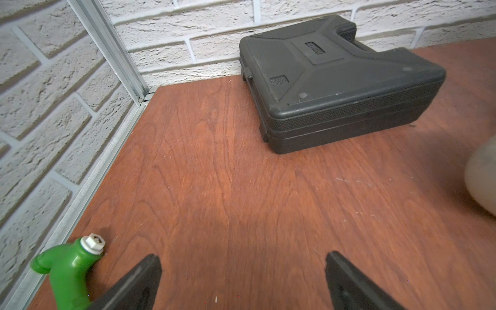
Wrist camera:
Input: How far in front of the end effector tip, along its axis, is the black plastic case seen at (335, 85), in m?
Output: Something like 0.136 m.
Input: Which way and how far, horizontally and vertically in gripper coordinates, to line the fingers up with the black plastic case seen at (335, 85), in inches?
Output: To line the gripper up with the black plastic case seen at (335, 85) in its own frame, it should move 3.8 in to the right and 2.8 in up.
